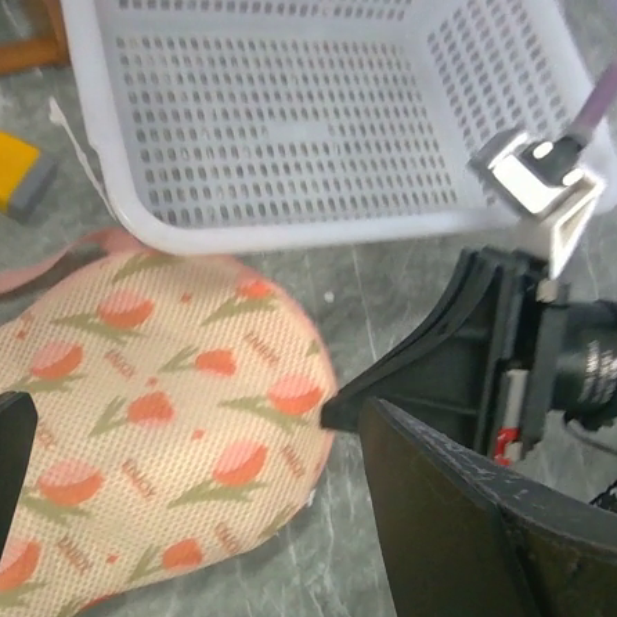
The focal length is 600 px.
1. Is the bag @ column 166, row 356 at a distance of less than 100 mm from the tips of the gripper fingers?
no
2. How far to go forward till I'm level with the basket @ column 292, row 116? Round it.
34 cm
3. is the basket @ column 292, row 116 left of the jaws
no
